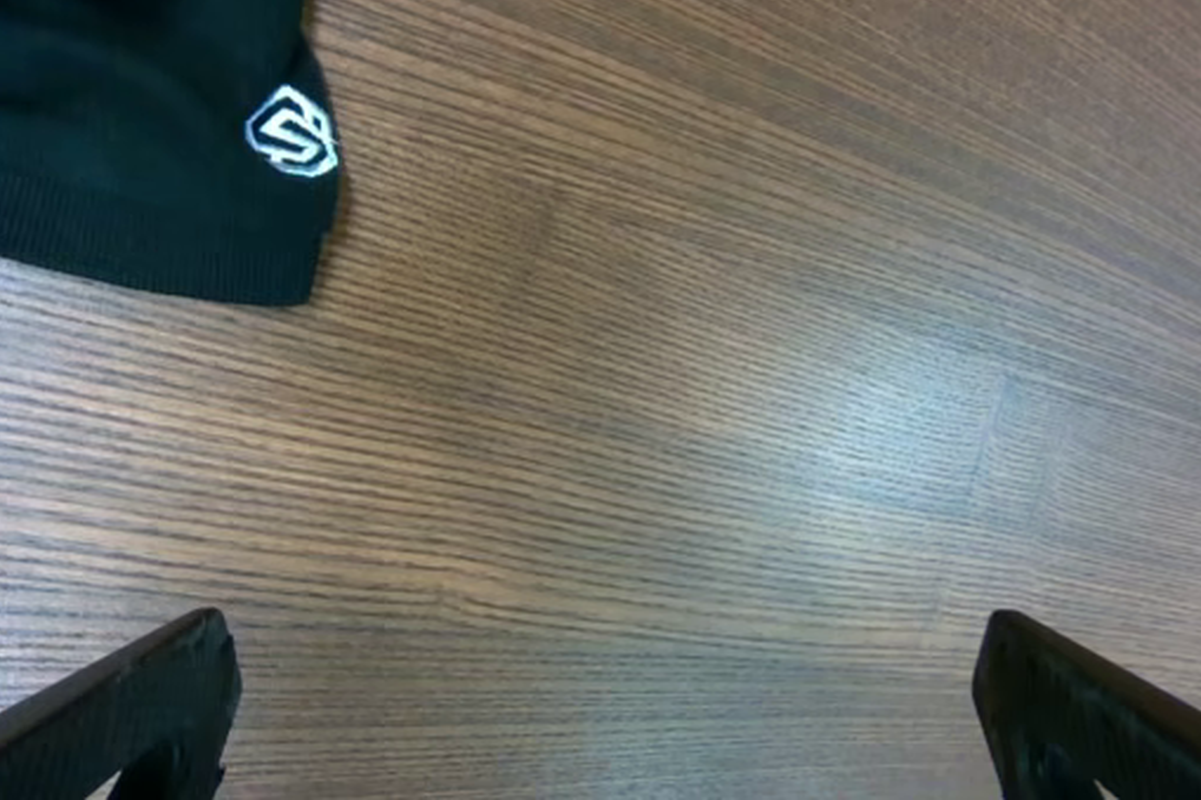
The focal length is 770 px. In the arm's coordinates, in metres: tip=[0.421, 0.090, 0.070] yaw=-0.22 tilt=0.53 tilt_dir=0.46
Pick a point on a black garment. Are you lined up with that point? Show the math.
Black garment: at (95, 123)
Going straight down, the gripper lands at: (450, 482)
Offset right in the picture ≈ -0.061 m
Offset up in the picture ≈ 0.070 m
Picture right, in the arm's axes = (cos(yaw), sin(yaw)) = (cos(-0.22), sin(-0.22)) = (0.976, -0.218)
Picture up, in the arm's axes = (-sin(yaw), cos(yaw)) = (0.218, 0.976)
Move = offset right × picture right + offset up × picture up = -0.061 × (0.976, -0.218) + 0.070 × (0.218, 0.976) = (-0.044, 0.082) m
Target = tip + move = (0.421, 0.090) + (-0.044, 0.082) = (0.377, 0.172) m
Length of the move = √((-0.044)² + 0.082²) = 0.093 m
Lined up (within 0.02 m)? 0.093 ≥ 0.02, so no
